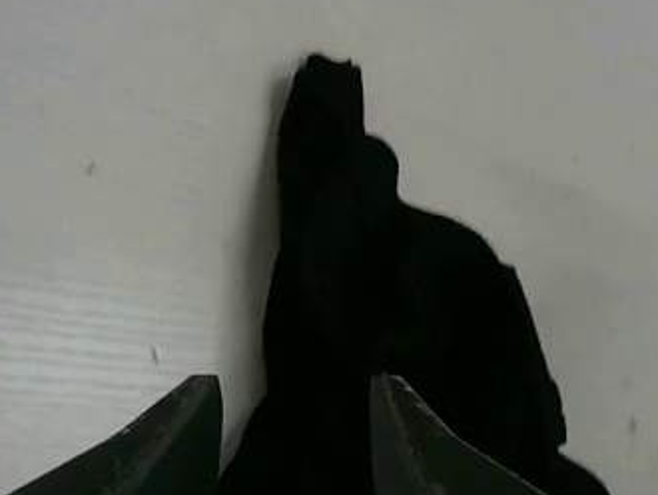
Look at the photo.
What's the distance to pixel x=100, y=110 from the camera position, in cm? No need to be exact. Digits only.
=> 27
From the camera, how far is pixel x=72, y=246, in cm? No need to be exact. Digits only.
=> 25
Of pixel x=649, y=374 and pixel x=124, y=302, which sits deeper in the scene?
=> pixel x=649, y=374
